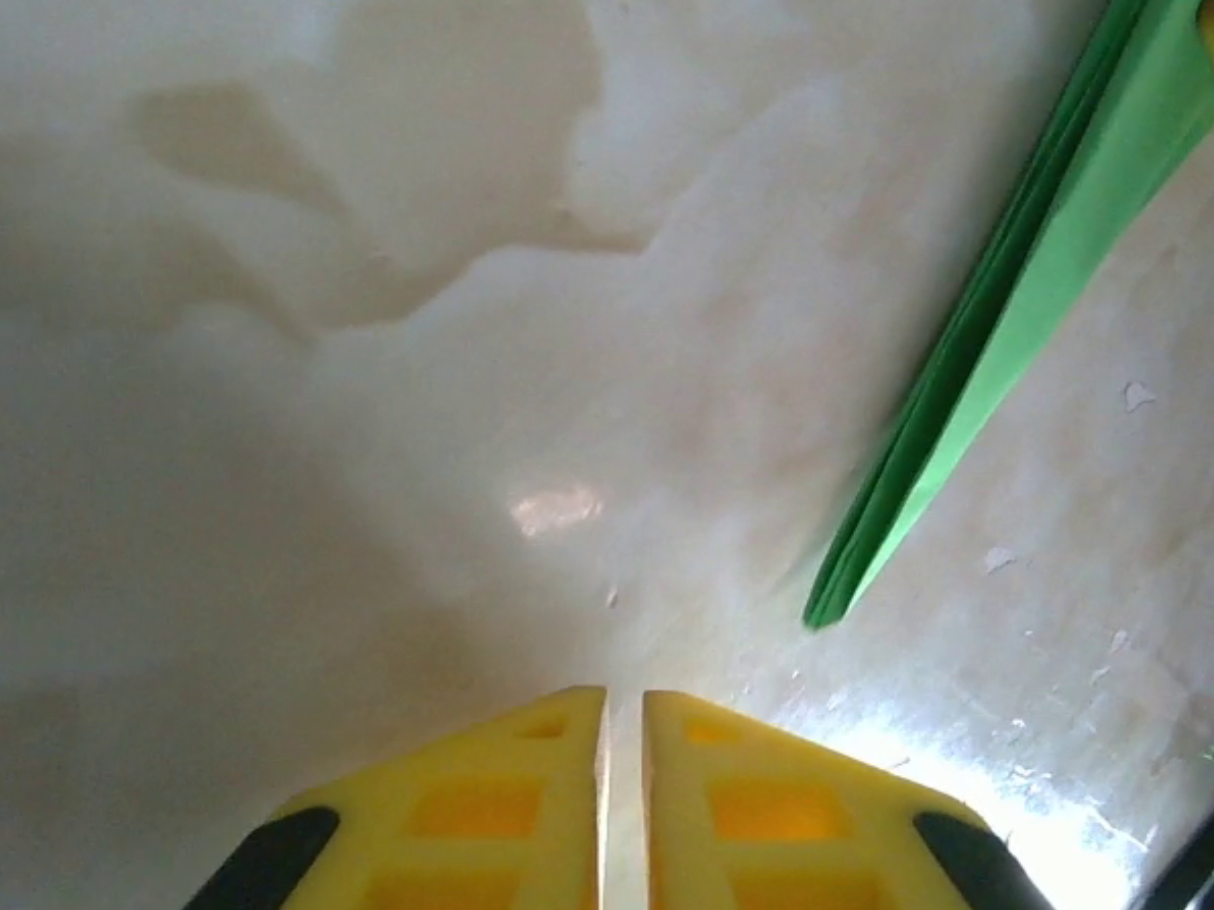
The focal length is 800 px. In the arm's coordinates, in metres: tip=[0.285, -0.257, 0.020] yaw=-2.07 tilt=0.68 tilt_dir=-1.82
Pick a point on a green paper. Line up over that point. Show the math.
Green paper: at (1143, 98)
Spot straight below the gripper: (599, 705)
Offset right in the picture ~ 0.103 m
Offset up in the picture ~ 0.076 m
Picture right, in the arm's axes = (cos(yaw), sin(yaw)) = (cos(-2.07), sin(-2.07)) = (-0.479, -0.878)
Picture up, in the arm's axes = (-sin(yaw), cos(yaw)) = (0.878, -0.479)
Move = offset right * picture right + offset up * picture up = 0.103 * (-0.479, -0.878) + 0.076 * (0.878, -0.479) = (0.017, -0.127) m
Goal = tip + move = (0.285, -0.257) + (0.017, -0.127) = (0.302, -0.384) m
Distance to move = sqrt(0.017**2 + (-0.127)**2) = 0.128 m
Lined up before the move (within 0.02 m)? 0.128 >= 0.02, so no
